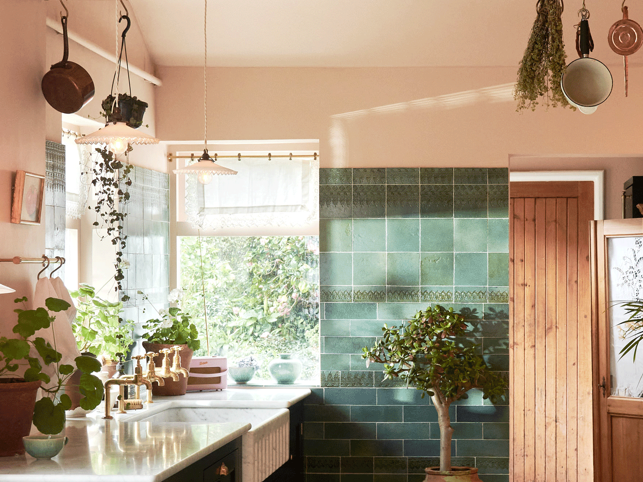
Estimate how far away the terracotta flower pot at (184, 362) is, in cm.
508.2
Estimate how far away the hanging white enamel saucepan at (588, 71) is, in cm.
375.6
